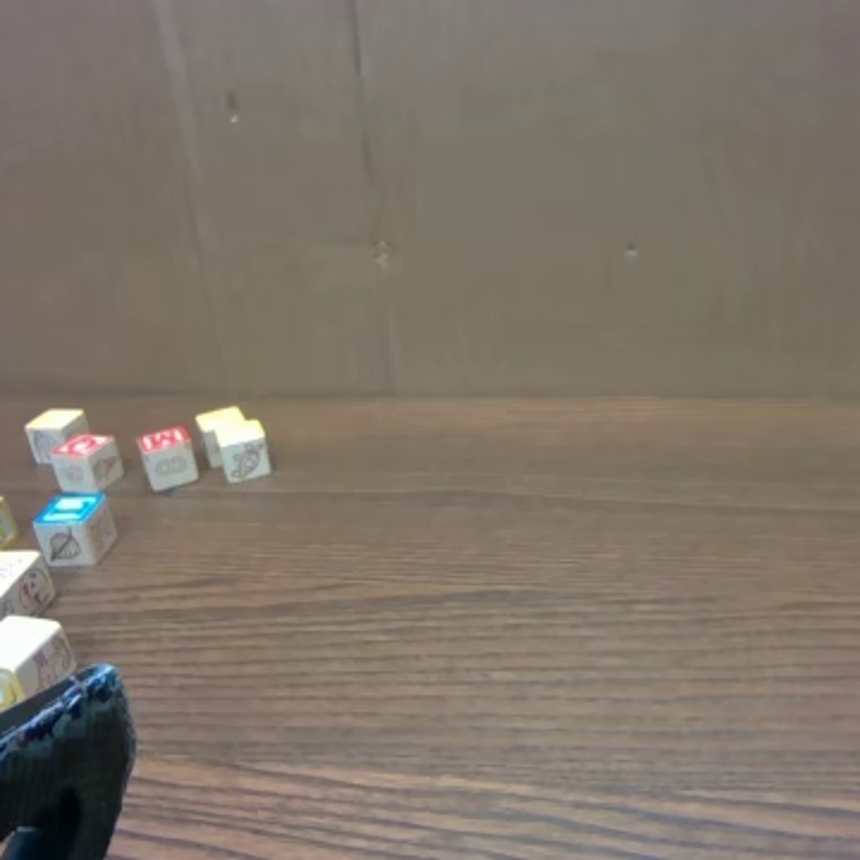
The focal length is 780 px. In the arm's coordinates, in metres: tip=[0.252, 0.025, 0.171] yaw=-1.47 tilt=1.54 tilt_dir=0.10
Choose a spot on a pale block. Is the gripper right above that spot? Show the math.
Pale block: at (20, 658)
Spot straight below the gripper: below the picture
Gap right in the picture ≈ -0.218 m
Gap up in the picture ≈ 0.185 m
Picture right, in the arm's axes = (cos(yaw), sin(yaw)) = (cos(-1.47), sin(-1.47)) = (0.101, -0.995)
Picture up, in the arm's axes = (-sin(yaw), cos(yaw)) = (0.995, 0.101)
Move = gap right · picture right + gap up · picture up = -0.218 · (0.101, -0.995) + 0.185 · (0.995, 0.101) = (0.162, 0.236) m
Target = tip + move = (0.252, 0.025) + (0.162, 0.236) = (0.414, 0.261) m
Distance to move = √(0.162² + 0.236²) = 0.286 m
Lined up (within 0.02 m)? 0.286 ≥ 0.02, so no
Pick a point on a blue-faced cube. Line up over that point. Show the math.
Blue-faced cube: at (72, 524)
Spot straight below the gripper: below the picture
Gap right in the picture ≈ -0.248 m
Gap up in the picture ≈ 0.291 m
Picture right, in the arm's axes = (cos(yaw), sin(yaw)) = (cos(-1.47), sin(-1.47)) = (0.101, -0.995)
Picture up, in the arm's axes = (-sin(yaw), cos(yaw)) = (0.995, 0.101)
Move = gap right · picture right + gap up · picture up = -0.248 · (0.101, -0.995) + 0.291 · (0.995, 0.101) = (0.264, 0.276) m
Target = tip + move = (0.252, 0.025) + (0.264, 0.276) = (0.516, 0.301) m
Distance to move = √(0.264² + 0.276²) = 0.382 m
Already lined up (within 0.02 m)? 0.382 ≥ 0.02, so no
